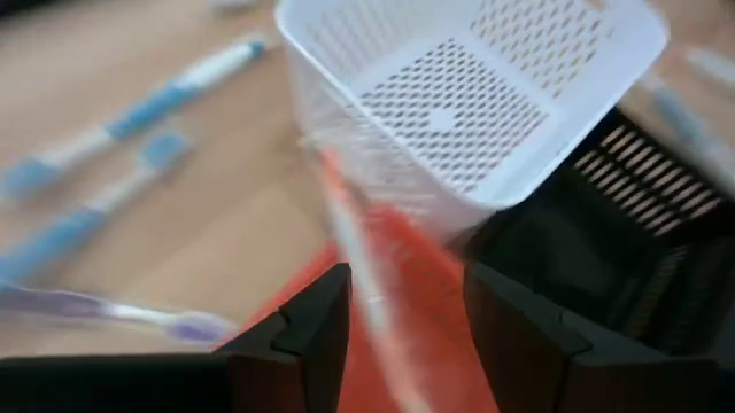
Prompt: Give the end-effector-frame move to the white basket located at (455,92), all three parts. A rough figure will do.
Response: Right: 5 cm, up: 4 cm and forward: 20 cm.

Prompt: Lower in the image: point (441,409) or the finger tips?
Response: Point (441,409).

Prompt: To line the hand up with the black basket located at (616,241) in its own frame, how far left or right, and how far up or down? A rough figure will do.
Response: Right: 15 cm and down: 5 cm.

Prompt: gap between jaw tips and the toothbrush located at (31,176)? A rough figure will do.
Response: 23 cm.

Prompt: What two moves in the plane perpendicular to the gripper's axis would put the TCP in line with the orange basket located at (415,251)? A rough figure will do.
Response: Right: 1 cm and down: 2 cm.

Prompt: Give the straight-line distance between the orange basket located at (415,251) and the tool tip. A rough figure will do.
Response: 7 cm.

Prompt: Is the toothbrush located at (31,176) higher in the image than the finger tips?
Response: Yes.

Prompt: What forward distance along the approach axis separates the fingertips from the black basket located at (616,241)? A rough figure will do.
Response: 13 cm.

